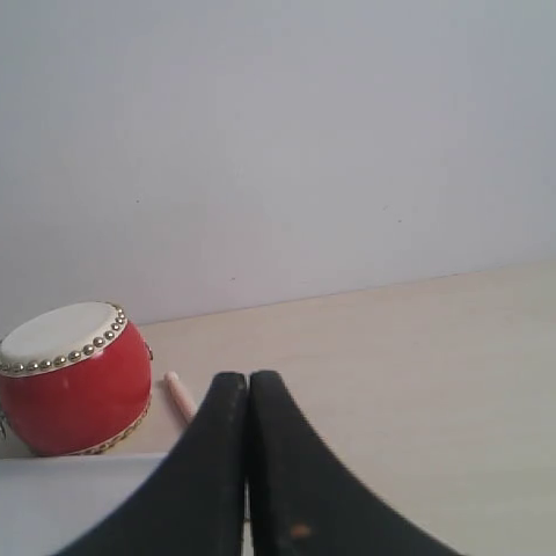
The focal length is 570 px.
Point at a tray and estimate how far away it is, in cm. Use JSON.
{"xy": [2, 503], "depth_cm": 47.8}
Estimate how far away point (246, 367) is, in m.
0.60
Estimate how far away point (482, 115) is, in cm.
60.5
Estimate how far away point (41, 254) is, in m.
0.71
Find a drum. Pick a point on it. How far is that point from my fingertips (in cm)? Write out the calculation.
Where the fingertips would meet: pixel (250, 415), depth ≈ 12.0 cm
Drum: pixel (72, 378), depth ≈ 49.4 cm
Forward = object depth − fingertip depth = 49.4 − 12.0 = 37.4 cm
Right of the fingertips ≈ -14.8 cm
Down from the fingertips ≈ 7.2 cm
Straight-line distance = √(forward² + right² + down²) = √(37.4² + (-14.8)² + 7.2²) = 40.9 cm
